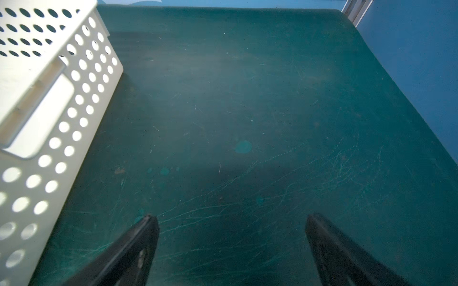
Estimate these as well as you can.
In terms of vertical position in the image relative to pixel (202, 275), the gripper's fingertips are further up.
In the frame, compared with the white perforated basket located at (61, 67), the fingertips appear lower.
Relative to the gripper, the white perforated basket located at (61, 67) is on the left.
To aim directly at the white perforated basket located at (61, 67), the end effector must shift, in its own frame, up.
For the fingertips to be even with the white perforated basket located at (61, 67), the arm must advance 3.0 in.
